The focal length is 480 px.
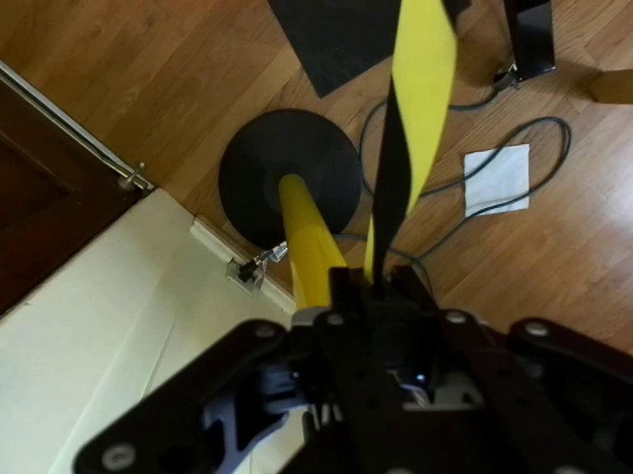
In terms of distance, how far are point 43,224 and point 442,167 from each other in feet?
3.03

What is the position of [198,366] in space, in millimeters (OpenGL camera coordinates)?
(-26, -29, -105)

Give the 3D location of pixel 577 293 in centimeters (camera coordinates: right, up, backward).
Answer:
(72.1, -15.9, -139.0)

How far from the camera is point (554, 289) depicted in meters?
1.38

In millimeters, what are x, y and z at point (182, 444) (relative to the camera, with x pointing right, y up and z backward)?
(-24, -37, -84)

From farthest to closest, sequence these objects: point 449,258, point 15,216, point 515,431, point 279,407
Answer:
1. point 449,258
2. point 15,216
3. point 279,407
4. point 515,431

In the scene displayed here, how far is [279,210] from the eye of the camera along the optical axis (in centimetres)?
122.1

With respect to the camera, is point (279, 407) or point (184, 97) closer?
point (279, 407)

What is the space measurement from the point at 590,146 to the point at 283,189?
0.81 m

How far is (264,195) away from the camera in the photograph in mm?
1205

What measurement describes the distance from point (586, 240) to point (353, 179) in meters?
0.66

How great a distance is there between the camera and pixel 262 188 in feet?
3.94

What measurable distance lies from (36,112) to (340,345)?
3.871 feet

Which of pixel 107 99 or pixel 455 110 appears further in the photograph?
pixel 455 110

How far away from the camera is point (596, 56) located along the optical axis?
1216 millimetres

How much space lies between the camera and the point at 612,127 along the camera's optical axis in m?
1.27

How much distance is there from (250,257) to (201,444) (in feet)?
3.90

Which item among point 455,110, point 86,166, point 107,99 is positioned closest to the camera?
point 86,166

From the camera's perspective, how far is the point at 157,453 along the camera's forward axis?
3.17 inches

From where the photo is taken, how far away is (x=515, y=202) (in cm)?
129.4

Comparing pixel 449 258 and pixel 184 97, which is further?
pixel 449 258

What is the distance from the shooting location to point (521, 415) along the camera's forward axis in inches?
3.37

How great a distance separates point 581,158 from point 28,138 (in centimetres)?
129.6
